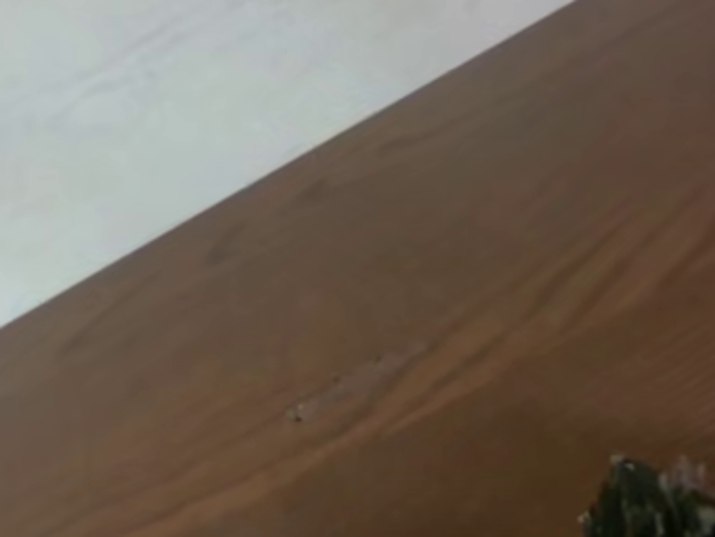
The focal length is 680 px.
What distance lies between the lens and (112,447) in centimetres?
38.3

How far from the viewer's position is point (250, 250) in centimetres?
50.8

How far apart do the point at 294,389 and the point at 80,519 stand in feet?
0.447

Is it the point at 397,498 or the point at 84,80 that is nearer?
the point at 397,498

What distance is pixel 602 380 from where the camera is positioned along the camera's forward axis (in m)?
0.302

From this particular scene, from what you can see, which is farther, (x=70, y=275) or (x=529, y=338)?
(x=70, y=275)

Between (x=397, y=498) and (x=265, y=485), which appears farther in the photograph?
(x=265, y=485)

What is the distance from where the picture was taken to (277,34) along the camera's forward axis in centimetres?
57.8

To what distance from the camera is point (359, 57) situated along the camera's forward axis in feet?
2.000

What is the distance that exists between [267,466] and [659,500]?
26.3 cm

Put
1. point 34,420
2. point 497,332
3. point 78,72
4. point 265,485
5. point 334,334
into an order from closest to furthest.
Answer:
point 265,485, point 497,332, point 334,334, point 34,420, point 78,72

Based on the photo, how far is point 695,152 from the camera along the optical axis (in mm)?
402

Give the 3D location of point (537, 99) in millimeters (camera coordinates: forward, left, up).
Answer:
(516, -124, 119)

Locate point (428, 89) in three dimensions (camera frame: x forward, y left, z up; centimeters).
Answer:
(60.8, -5.8, 15.3)

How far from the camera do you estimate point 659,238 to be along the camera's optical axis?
35.8cm

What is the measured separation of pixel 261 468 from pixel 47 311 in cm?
33.3

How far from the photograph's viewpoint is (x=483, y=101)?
1.800 ft

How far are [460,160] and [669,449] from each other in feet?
0.883

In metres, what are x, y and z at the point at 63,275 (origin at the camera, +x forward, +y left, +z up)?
(0.605, 0.276, -0.006)

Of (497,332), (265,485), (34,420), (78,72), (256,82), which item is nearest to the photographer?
(265,485)

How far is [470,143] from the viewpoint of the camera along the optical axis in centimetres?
50.4

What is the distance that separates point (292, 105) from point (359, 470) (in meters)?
0.386

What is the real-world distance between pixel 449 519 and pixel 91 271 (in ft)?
1.485
